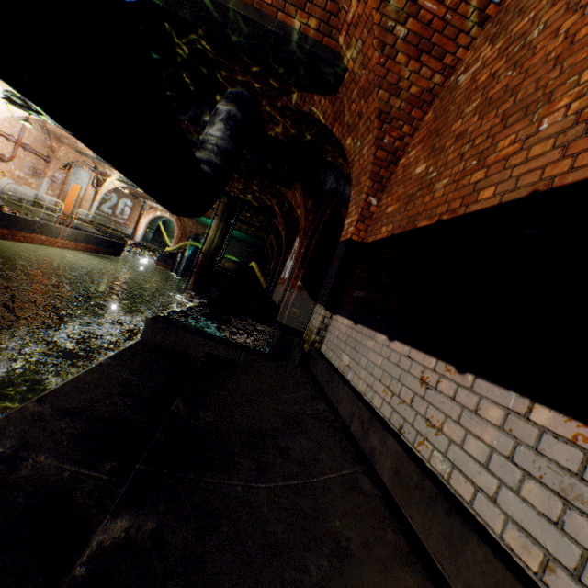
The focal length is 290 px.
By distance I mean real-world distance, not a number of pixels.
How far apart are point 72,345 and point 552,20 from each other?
19.0 metres

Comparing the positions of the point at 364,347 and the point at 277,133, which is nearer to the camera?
the point at 364,347

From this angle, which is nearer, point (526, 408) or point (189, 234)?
point (526, 408)

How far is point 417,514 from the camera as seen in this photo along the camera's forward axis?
4.68ft

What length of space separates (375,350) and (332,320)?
1.50m

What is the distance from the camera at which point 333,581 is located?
1.18 m

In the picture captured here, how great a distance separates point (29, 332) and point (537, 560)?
18.8m

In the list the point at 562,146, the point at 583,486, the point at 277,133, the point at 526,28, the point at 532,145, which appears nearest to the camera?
the point at 583,486

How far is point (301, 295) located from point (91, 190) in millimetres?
21290

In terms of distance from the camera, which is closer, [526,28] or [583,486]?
[583,486]

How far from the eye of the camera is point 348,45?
361 centimetres

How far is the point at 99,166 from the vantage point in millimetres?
20703

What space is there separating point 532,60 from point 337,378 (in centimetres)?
290

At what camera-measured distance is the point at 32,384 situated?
10875mm

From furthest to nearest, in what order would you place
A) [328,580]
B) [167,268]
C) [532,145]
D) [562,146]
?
[167,268] > [532,145] > [562,146] > [328,580]

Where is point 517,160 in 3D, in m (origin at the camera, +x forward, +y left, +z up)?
(1.82, -1.38, 0.83)

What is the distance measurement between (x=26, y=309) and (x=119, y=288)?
1394 cm

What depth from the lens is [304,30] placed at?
3715 millimetres

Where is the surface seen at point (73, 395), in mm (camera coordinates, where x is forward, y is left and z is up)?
(2184, 1641, -754)

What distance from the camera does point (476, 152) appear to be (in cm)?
228

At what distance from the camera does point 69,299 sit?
19297 mm

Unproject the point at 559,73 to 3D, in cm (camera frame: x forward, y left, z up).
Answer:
(175, -158, 131)

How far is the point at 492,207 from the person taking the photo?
1.87 m
